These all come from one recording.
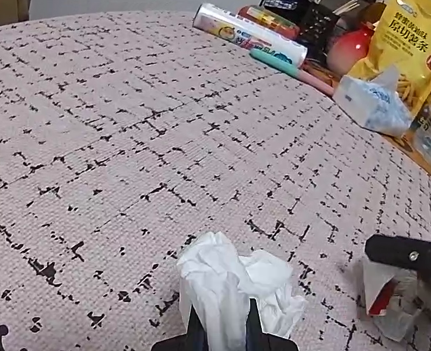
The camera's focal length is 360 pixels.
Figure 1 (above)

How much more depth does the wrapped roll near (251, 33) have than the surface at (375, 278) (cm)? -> Estimated 36.3 cm.
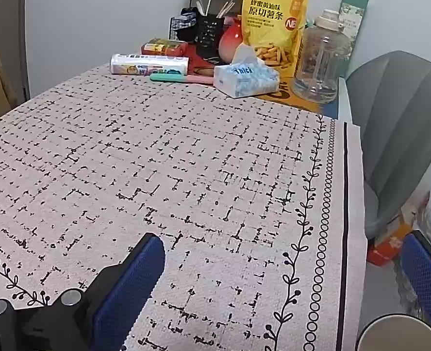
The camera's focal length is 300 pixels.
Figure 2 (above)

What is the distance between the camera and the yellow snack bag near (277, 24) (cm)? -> Approximately 72.1 cm.
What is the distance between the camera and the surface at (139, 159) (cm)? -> The surface at (139, 159) sits about 43.7 cm away.
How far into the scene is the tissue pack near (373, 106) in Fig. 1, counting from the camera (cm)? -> The camera is 51.7 cm from the tissue pack near (373, 106) in Fig. 1.
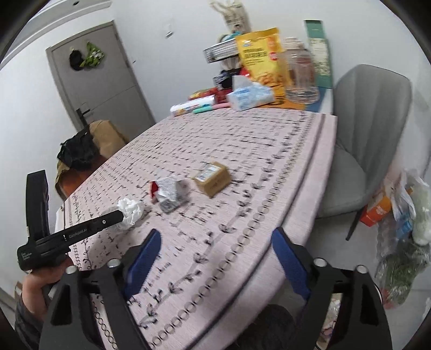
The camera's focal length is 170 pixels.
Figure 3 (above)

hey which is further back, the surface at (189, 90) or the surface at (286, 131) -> The surface at (189, 90) is farther.
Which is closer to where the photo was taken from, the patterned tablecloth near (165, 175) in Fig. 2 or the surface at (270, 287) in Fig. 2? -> The surface at (270, 287) in Fig. 2, it seems.
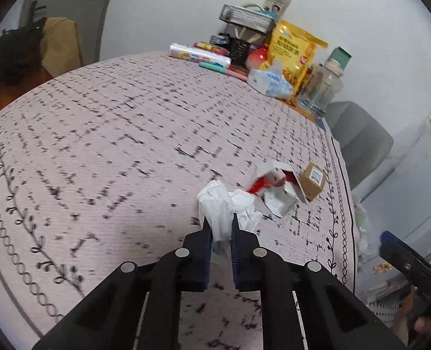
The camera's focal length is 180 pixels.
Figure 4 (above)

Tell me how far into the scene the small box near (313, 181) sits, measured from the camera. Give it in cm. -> Roughly 20.3 cm from the viewpoint.
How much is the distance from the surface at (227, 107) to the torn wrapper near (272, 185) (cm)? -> Just about 20.7 cm.
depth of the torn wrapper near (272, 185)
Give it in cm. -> Close to 17.5 cm.
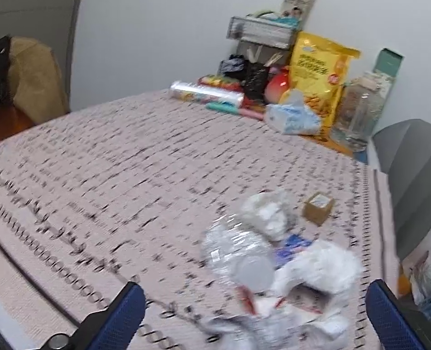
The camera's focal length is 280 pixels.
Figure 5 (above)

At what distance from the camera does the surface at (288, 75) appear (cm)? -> 85.9 cm, roughly.
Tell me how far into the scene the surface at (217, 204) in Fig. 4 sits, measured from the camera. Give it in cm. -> Its depth is about 12.4 cm.
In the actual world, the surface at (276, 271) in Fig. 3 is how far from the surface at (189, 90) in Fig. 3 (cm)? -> roughly 141.5 cm
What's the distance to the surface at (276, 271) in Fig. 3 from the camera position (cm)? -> 14.3 cm, roughly.
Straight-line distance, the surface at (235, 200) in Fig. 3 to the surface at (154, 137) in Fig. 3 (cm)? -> Looks like 44.0 cm.
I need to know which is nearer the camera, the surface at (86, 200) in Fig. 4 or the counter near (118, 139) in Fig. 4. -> It looks like the surface at (86, 200) in Fig. 4 is nearer.
